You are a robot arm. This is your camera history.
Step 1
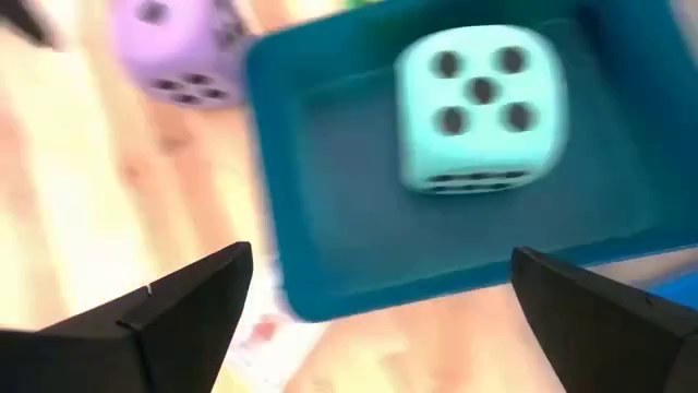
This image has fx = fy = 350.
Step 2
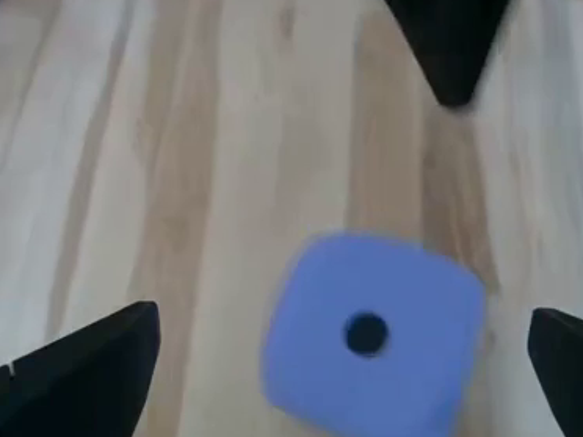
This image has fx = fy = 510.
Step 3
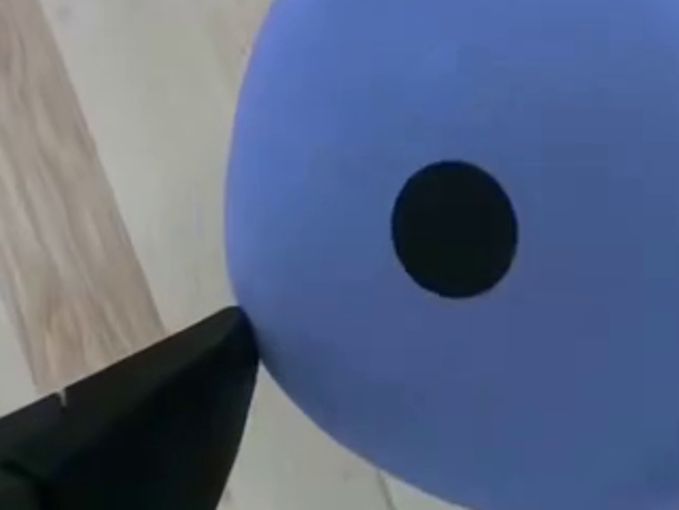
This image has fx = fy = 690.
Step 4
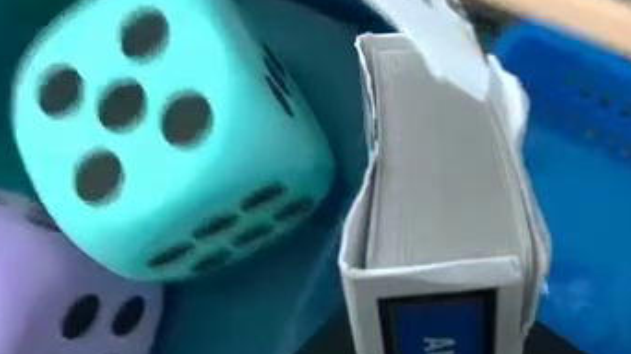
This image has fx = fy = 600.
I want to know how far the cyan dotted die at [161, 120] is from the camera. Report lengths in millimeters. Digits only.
184
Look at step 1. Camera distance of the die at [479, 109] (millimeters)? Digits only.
181
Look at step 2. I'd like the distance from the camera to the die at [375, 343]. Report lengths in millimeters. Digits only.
188
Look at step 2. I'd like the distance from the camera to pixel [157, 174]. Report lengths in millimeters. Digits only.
345
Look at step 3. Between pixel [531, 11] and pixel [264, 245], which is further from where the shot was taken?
pixel [264, 245]
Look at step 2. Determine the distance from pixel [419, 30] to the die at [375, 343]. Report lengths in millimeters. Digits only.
119
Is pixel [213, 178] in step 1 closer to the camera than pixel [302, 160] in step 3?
No.
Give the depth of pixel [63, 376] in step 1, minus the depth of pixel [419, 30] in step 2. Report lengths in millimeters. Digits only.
-148
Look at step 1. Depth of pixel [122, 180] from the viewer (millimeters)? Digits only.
324
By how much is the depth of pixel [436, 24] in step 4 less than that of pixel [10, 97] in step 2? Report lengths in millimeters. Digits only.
334
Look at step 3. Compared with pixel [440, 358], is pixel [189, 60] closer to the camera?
No.
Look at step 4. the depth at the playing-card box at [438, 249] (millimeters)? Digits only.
60
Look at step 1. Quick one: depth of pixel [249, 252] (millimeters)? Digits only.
105
